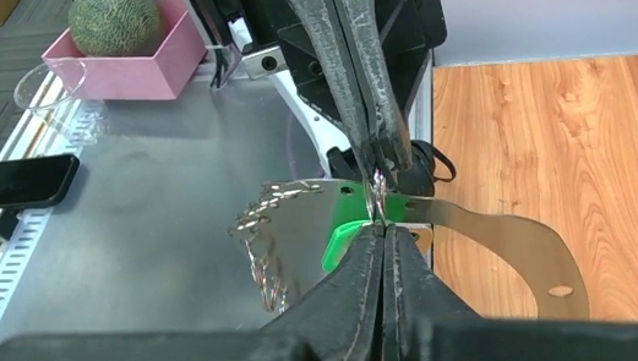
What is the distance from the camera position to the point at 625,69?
1.997ft

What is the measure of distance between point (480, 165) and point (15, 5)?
2.825 meters

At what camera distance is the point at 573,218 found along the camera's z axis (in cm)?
51.4

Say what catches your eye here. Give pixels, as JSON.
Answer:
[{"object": "green key", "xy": [339, 245]}, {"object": "keyring", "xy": [506, 242]}]

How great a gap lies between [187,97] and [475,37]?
0.408m

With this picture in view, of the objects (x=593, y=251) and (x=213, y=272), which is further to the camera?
(x=213, y=272)

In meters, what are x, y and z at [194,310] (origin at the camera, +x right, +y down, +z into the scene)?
(-0.126, 0.134, 0.561)

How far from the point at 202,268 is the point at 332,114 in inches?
17.43

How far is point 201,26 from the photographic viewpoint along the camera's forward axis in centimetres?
74.7

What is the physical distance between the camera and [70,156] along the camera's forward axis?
0.721m

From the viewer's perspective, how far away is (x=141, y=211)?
2.154 ft

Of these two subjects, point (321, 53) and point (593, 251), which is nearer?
point (321, 53)

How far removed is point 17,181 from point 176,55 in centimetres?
25.7

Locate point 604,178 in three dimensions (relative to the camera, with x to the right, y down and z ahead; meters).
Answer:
(0.307, -0.002, 0.532)

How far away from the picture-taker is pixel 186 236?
0.619 meters

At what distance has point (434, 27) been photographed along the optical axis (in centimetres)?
18.9

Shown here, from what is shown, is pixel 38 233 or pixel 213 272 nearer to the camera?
pixel 213 272

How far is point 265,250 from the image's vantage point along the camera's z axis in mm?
188
